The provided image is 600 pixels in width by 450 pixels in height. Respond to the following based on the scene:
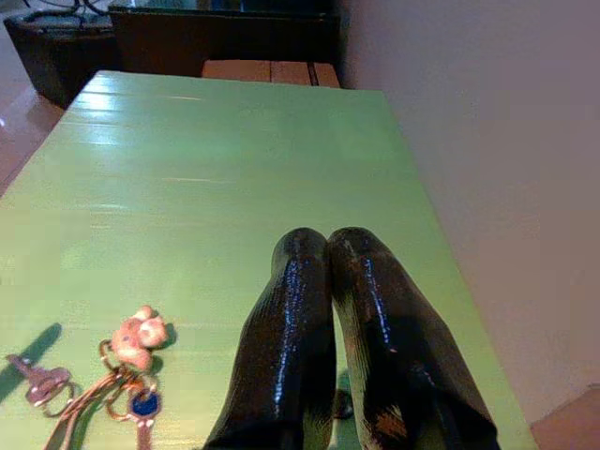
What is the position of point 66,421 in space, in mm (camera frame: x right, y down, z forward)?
(-148, 125, 241)

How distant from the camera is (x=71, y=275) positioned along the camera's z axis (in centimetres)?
31.6

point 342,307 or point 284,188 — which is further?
point 284,188

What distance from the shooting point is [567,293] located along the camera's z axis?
229 millimetres

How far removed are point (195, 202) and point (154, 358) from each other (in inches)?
6.57

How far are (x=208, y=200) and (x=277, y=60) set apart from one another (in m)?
0.635

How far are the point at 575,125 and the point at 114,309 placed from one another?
343 mm

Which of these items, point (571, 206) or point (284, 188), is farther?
point (284, 188)

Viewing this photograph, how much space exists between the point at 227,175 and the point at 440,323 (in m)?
0.374

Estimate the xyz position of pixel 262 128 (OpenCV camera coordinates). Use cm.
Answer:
(-4.9, -12.5, 49.3)

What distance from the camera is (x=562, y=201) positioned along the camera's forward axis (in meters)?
0.233

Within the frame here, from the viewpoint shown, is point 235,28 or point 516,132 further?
point 235,28

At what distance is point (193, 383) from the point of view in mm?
261

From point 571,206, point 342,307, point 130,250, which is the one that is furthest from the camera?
point 130,250

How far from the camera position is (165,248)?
0.343 metres

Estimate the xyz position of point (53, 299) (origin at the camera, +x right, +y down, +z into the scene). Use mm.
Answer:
(-195, 59, 299)

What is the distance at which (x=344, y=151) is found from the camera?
1.541 feet

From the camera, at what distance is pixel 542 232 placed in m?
0.250

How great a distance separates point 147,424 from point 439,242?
11.41 inches

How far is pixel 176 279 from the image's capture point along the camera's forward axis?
0.320 metres

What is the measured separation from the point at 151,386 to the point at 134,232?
0.498 ft

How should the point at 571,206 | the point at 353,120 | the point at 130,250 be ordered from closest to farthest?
the point at 571,206
the point at 130,250
the point at 353,120

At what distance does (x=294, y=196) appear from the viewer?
40.5 cm
